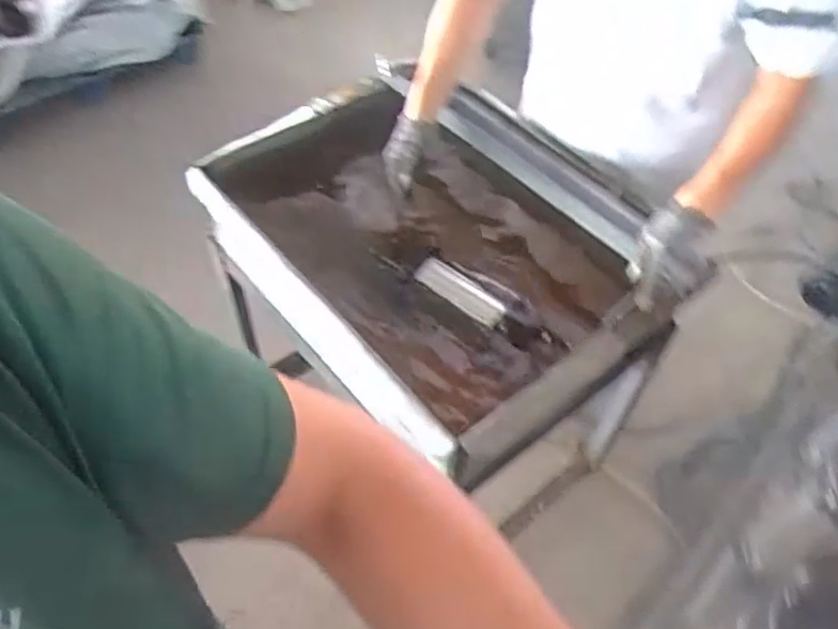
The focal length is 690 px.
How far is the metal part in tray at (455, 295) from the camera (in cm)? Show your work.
Opposite edges: (420, 265), (503, 320)
Actual size: about 17.1 cm
Apparent size = sqrt((503 - 420)^2 + (320 - 265)^2) = 100 px
Distance from the camera = focal length * actual size / apparent size = 690 * 17.1 / 100 = 118.0 cm
